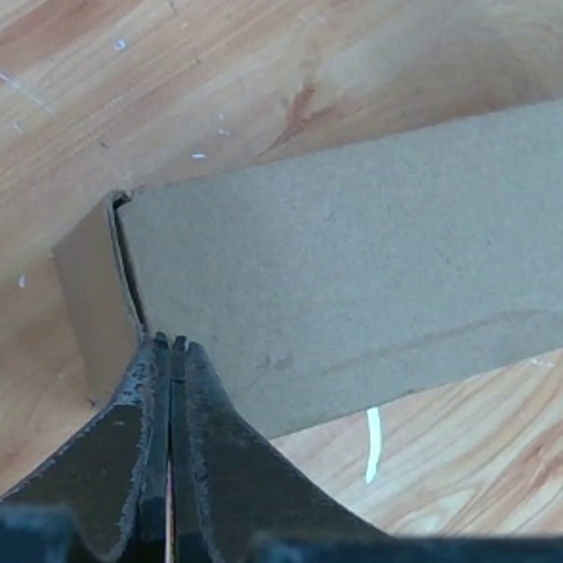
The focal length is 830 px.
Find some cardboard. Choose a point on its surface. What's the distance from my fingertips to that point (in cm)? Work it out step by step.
Where the fingertips would meet: at (171, 358), depth: about 14.9 cm
Cardboard: at (375, 268), depth: about 16.0 cm
Ahead = object depth - fingertip depth = 16.0 - 14.9 = 1.1 cm
Right of the fingertips: about 3.9 cm
Down from the fingertips: about -1.6 cm
Straight-line distance = sqrt(ahead^2 + right^2 + down^2) = sqrt(1.1^2 + 3.9^2 + (-1.6)^2) = 4.4 cm
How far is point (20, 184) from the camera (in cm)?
23.6
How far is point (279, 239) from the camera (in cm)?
15.7
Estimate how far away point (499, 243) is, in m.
0.166
